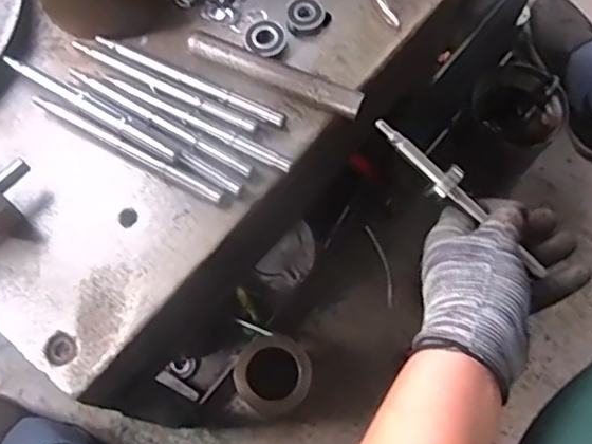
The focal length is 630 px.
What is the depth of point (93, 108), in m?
0.464
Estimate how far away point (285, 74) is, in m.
0.468
